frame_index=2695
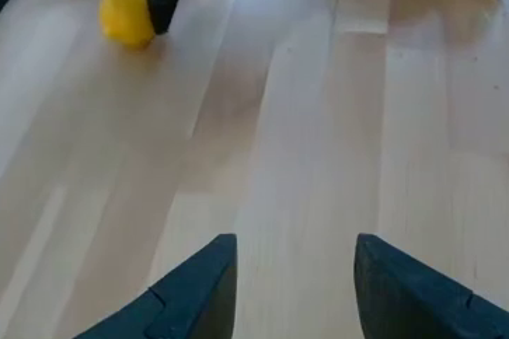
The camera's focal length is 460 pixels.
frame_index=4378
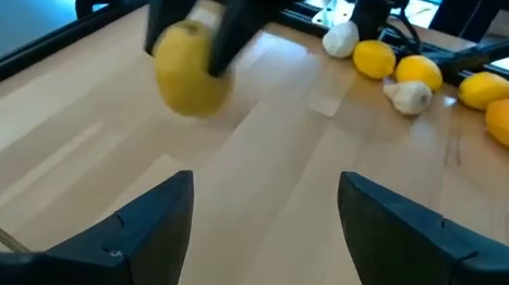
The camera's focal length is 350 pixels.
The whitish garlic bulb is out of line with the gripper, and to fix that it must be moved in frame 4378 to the left.
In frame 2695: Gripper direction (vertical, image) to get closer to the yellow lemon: up.
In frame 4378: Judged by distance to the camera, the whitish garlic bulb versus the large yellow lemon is farther.
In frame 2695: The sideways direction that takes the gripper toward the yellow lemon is left.
